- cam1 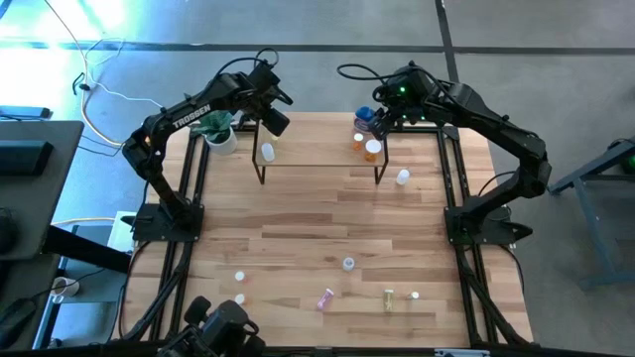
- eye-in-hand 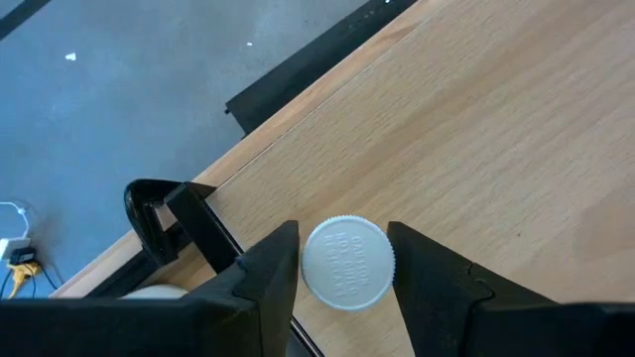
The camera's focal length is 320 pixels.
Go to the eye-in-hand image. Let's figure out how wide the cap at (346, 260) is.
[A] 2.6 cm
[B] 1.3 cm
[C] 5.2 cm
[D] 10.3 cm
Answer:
A
